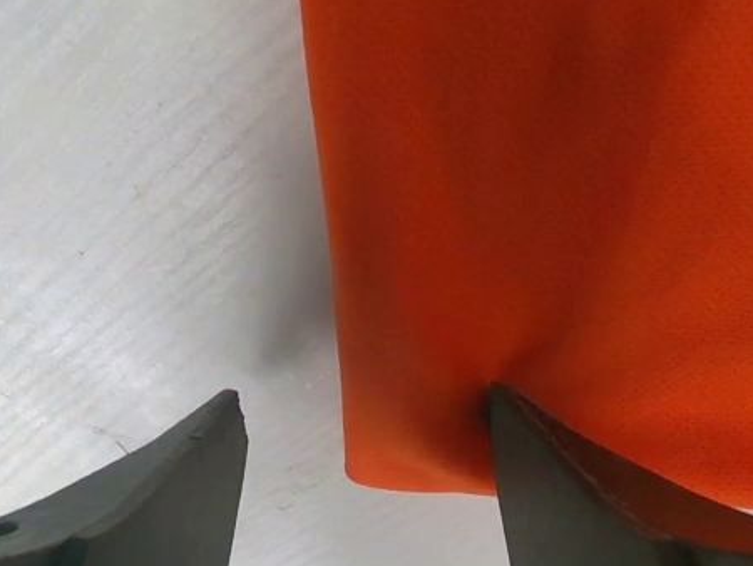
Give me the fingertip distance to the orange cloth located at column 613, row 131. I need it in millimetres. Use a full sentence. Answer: The gap between the jaw tips and the orange cloth located at column 613, row 131 is about 76 mm.
